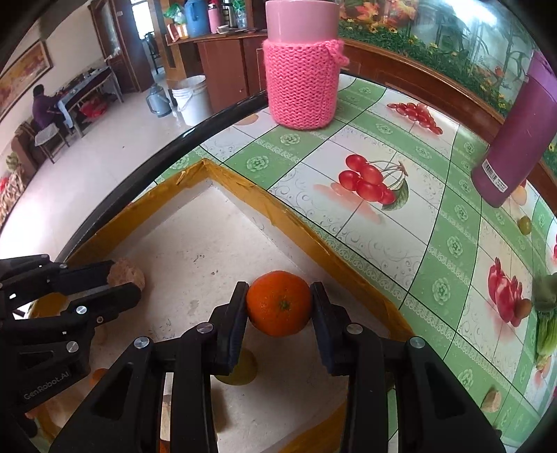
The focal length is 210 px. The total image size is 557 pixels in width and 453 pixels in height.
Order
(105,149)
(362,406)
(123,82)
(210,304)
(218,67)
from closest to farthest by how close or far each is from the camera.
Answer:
(362,406)
(210,304)
(218,67)
(105,149)
(123,82)

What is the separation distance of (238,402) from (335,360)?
77mm

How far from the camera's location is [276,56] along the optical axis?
5.70 inches

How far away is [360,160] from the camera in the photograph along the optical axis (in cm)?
19.0

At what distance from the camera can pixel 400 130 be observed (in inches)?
8.69

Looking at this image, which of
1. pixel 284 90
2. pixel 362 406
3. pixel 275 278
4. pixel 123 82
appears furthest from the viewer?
pixel 123 82

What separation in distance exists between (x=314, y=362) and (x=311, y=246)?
69 mm

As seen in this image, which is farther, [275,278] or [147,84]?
[147,84]

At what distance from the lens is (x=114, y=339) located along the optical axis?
113 millimetres

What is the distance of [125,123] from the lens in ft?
5.850

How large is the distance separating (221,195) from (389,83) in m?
0.992

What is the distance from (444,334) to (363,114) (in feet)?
0.865

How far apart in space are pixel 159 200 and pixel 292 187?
107mm

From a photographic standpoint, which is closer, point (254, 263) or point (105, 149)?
point (254, 263)

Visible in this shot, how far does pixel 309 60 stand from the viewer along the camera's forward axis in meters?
0.138

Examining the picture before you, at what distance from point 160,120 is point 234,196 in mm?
2176

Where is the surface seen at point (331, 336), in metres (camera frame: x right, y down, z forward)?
(0.021, 0.041, 0.075)

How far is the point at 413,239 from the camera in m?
0.146

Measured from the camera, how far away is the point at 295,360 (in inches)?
4.31

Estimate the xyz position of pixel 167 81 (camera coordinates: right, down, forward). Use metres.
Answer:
(-1.091, -1.509, 1.528)

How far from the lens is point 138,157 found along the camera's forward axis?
1400 mm

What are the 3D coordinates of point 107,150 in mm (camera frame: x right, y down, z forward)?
(-1697, -822, 1534)

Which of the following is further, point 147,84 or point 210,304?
point 147,84
